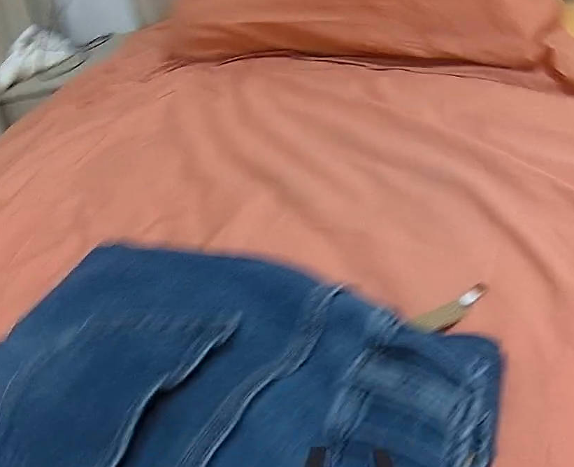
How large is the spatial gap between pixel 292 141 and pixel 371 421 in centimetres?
36.9

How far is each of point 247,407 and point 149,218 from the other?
0.285 m

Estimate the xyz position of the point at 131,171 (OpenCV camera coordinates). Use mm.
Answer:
(-172, -73, 557)

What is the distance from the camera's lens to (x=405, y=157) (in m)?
0.462

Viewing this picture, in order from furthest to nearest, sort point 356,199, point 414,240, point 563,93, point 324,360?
point 563,93 > point 356,199 > point 414,240 > point 324,360

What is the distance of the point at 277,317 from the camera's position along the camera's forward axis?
10.44 inches

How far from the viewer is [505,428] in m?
0.235

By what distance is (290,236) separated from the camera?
1.309 feet

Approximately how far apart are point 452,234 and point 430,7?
0.394 meters

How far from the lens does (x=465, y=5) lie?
593 mm

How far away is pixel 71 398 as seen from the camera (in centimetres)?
25.8

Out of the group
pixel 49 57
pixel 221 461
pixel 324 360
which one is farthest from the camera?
pixel 49 57

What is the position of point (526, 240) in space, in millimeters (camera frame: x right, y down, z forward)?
(170, 1, 346)

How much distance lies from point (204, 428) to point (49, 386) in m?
0.117

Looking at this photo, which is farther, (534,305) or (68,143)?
(68,143)

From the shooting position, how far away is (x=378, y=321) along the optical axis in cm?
25.1

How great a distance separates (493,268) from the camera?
0.330m

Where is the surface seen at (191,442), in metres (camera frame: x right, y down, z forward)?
(-0.044, 0.089, 0.212)

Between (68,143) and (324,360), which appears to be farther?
(68,143)

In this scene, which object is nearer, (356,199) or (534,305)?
(534,305)

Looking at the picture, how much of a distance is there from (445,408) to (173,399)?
126 millimetres

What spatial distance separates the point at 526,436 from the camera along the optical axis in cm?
22.9

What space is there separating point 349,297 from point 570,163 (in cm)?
28.5
